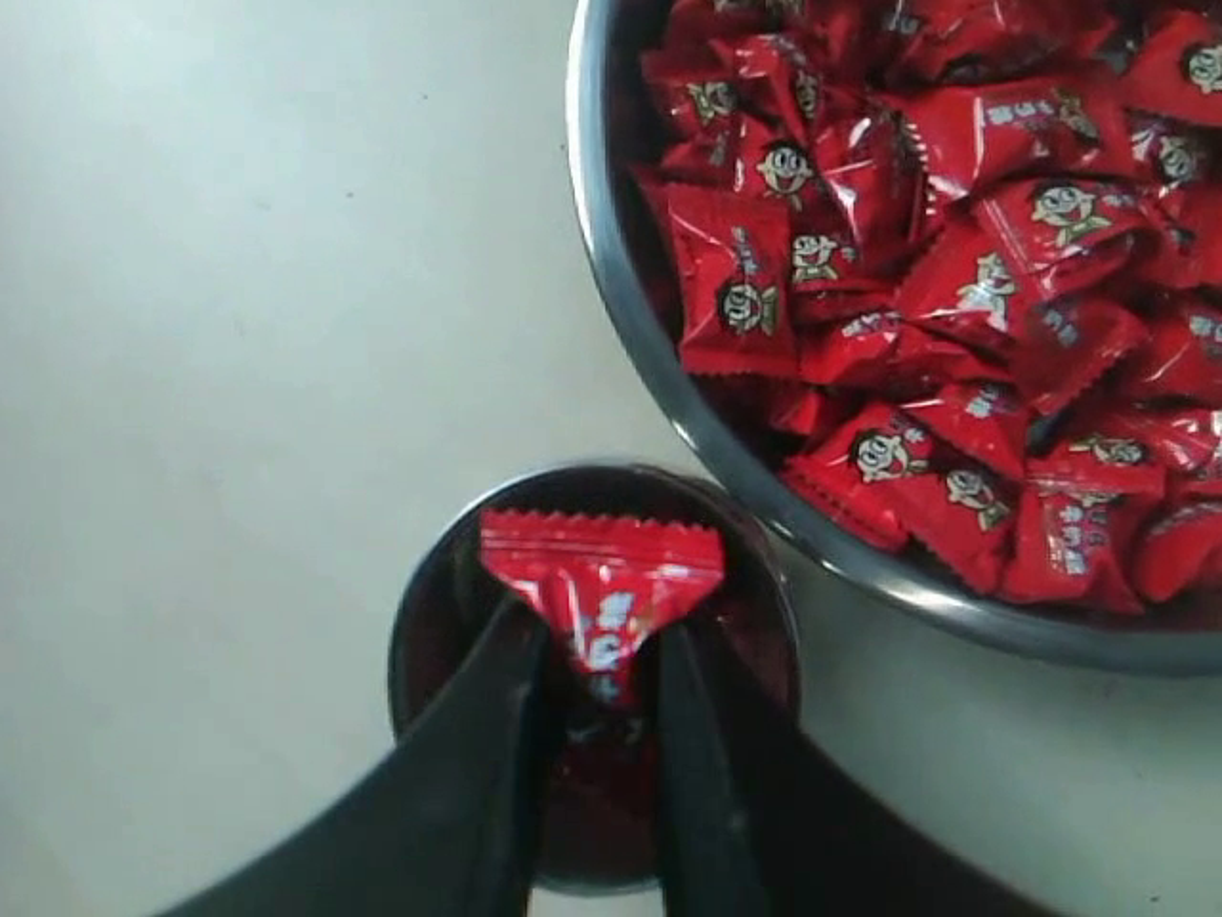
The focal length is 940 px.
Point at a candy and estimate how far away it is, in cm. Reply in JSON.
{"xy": [608, 581], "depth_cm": 11.0}
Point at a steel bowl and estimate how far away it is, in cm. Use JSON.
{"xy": [613, 132], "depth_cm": 20.8}
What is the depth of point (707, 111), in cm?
21.9
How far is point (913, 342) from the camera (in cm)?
20.5
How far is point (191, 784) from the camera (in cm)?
23.5
